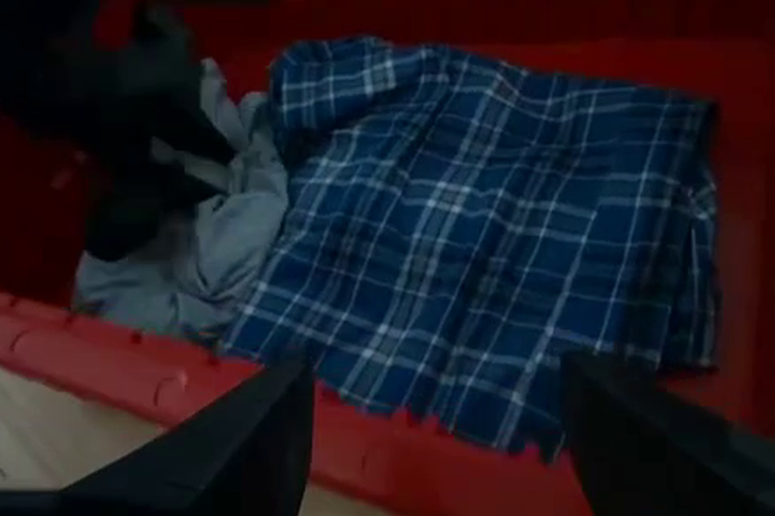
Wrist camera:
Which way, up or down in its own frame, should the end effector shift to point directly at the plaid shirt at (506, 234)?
Down
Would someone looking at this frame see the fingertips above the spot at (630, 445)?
Yes
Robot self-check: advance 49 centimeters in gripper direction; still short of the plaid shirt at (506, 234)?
no
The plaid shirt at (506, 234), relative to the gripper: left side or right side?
Right!
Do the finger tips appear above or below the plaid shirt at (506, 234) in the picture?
Below
